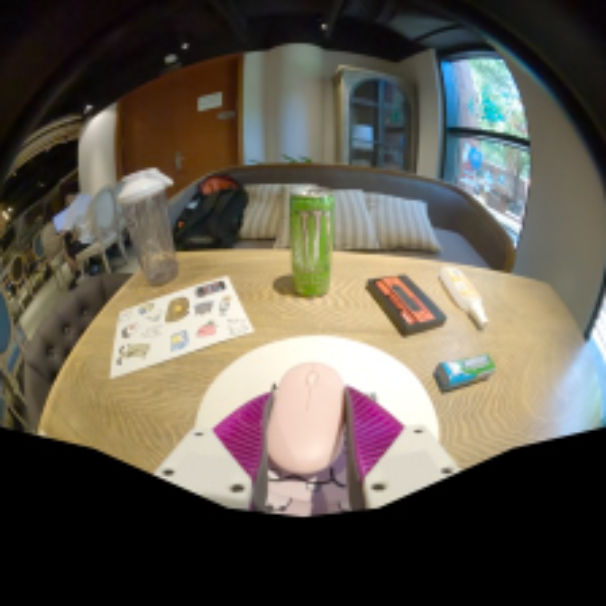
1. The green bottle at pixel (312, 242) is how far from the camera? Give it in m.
0.30
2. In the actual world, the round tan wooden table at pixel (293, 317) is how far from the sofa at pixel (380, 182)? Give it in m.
1.24
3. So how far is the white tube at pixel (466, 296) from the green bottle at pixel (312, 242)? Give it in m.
0.27
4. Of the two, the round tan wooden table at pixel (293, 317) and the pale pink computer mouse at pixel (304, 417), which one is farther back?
round tan wooden table
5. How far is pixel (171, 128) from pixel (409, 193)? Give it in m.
2.95
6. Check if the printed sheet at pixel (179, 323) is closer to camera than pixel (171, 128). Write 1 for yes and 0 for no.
1
